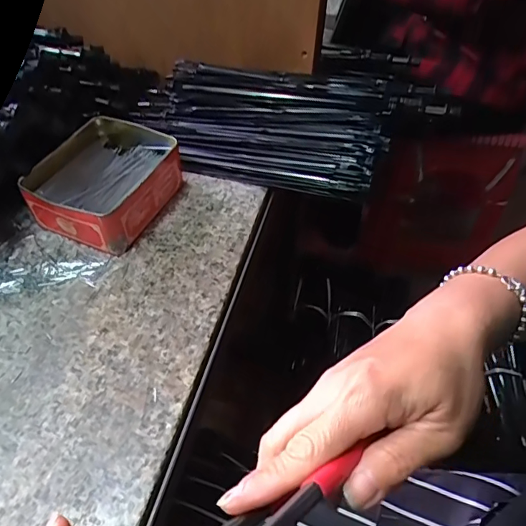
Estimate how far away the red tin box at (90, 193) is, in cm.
42.2
